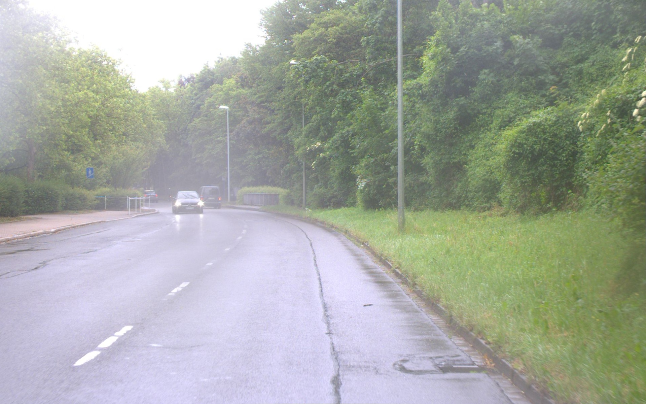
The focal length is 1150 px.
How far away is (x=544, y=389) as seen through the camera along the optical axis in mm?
8202

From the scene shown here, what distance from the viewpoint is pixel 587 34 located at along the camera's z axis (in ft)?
136

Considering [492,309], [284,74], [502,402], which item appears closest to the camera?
[502,402]

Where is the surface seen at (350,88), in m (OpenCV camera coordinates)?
(1.65, -6.05, 63.92)

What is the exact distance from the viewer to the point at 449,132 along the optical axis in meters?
41.1

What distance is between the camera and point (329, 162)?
6651 centimetres

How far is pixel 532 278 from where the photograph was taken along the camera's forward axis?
13.8m

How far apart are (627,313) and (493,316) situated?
180 centimetres

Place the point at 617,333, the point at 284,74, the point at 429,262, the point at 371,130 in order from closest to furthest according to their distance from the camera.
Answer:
the point at 617,333 → the point at 429,262 → the point at 371,130 → the point at 284,74

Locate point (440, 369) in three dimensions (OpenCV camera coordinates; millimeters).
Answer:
(1038, 1481, 10014)

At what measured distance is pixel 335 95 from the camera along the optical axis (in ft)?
212

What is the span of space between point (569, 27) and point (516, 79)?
11.9 feet

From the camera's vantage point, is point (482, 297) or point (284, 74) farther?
point (284, 74)

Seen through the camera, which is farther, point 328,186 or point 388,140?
point 328,186

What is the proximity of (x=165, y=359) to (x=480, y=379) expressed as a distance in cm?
288

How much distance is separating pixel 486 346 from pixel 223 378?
289 cm

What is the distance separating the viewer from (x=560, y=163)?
28.4 m

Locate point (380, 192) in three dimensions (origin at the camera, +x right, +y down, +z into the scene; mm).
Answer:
(2688, -229, 51677)

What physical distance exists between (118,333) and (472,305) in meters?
3.78

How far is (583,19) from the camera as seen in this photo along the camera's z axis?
4120 centimetres

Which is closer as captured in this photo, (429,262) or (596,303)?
(596,303)

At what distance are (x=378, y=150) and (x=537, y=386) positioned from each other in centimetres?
4135

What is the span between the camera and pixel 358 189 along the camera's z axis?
60.4 meters
